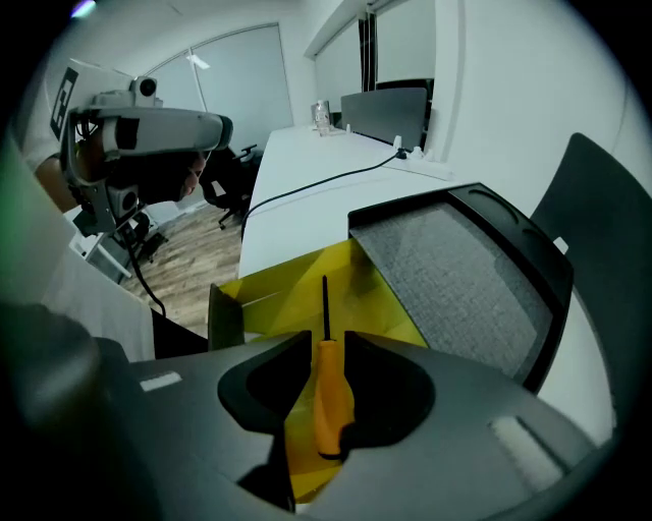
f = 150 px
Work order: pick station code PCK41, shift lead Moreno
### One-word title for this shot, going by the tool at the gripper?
Screwdriver

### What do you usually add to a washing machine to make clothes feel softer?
Fabric softener

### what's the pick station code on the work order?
The pick station code is PCK41.

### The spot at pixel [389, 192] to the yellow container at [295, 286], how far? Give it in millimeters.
281 millimetres

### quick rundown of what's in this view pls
A gripper is at the bottom of the frame, with an orange-handled screwdriver between its dark fingers and a yellow bin behind it. A black-rimmed tray with a grey textured base sits on a long white table. Further back there's a robot arm on the left, an office chair and a wood-look floor.

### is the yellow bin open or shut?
The yellow bin is open.

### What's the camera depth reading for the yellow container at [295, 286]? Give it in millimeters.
180 millimetres

